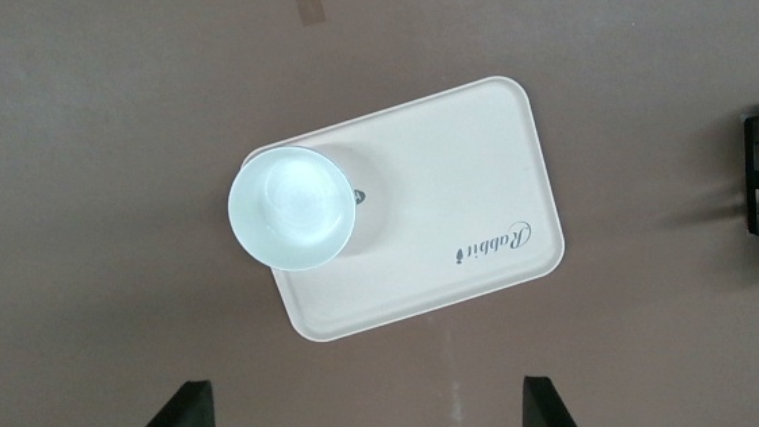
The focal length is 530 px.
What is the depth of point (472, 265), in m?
0.57
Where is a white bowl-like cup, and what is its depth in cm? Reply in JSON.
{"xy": [289, 197], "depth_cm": 52.8}
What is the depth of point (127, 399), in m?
0.58
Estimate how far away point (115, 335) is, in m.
0.57
